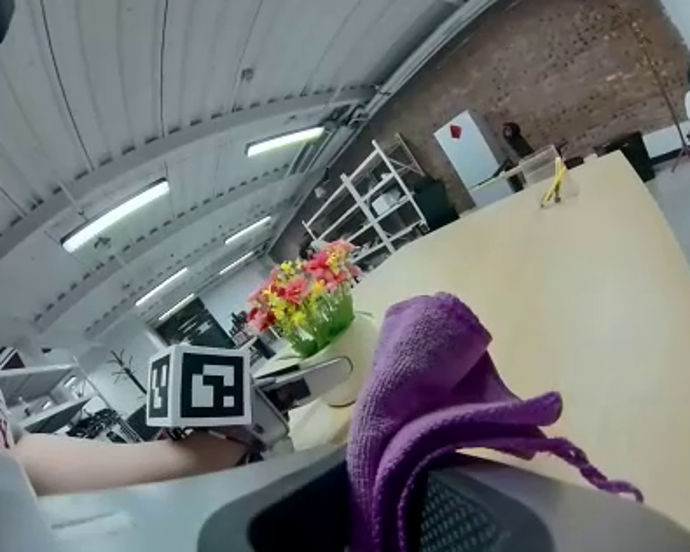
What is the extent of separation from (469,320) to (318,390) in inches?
8.11

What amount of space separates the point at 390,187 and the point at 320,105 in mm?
1730

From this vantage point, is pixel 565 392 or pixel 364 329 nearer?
pixel 565 392

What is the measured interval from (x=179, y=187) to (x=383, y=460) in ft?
13.91

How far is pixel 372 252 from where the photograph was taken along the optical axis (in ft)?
17.77

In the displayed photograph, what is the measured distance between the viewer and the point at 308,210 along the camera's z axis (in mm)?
5928

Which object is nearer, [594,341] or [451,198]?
[594,341]

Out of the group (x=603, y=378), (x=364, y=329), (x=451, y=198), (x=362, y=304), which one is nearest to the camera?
(x=603, y=378)

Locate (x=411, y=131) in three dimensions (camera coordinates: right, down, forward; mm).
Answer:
(1004, -2337, 3983)

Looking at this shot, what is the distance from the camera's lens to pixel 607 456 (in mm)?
81

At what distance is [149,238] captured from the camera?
3.76 m

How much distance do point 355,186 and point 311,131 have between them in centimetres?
161.6

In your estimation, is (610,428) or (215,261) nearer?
(610,428)

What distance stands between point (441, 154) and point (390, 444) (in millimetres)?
4469

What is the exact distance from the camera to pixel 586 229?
0.30 metres

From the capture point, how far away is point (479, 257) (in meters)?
0.50

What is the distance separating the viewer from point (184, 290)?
18.203 feet

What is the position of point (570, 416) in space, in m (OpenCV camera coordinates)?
(0.145, 0.087, 0.119)

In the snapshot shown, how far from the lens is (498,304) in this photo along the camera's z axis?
0.987ft

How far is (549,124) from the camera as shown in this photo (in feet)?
8.40

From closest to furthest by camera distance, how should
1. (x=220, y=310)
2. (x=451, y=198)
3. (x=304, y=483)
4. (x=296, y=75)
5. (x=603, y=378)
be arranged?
(x=304, y=483) → (x=603, y=378) → (x=296, y=75) → (x=451, y=198) → (x=220, y=310)

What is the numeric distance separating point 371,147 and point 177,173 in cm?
315.7

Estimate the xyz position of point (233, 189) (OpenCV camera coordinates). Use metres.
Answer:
(-1.985, -1.553, 4.596)
